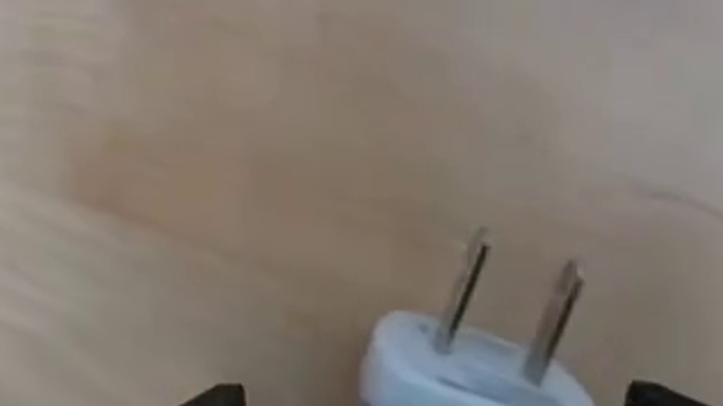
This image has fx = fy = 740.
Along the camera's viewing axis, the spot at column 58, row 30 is 0.105 meters out.
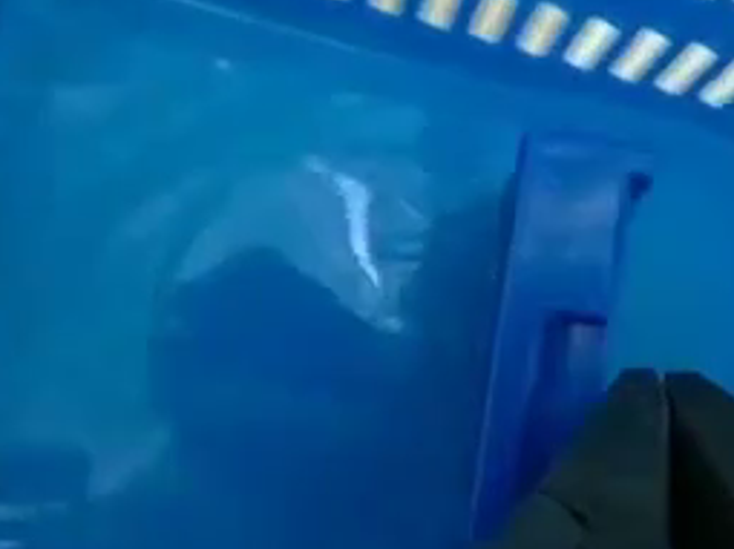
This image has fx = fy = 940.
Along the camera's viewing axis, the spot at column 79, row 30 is 0.141 meters out.
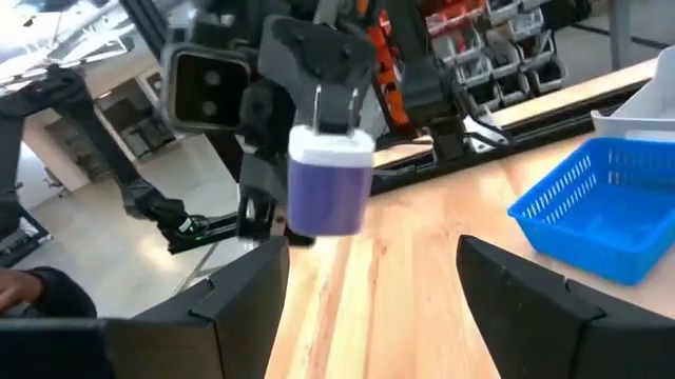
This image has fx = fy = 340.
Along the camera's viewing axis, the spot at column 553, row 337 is 0.064 meters out.
